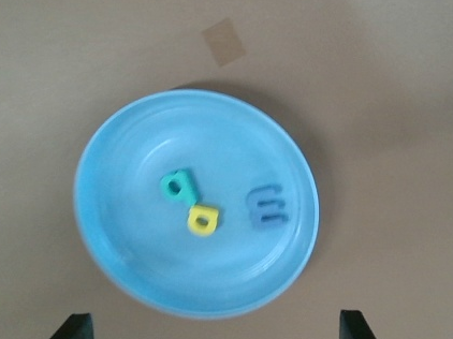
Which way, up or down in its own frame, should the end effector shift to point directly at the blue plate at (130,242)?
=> down
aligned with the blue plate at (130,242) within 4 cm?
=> no
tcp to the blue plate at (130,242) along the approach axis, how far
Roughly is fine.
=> roughly 20 cm
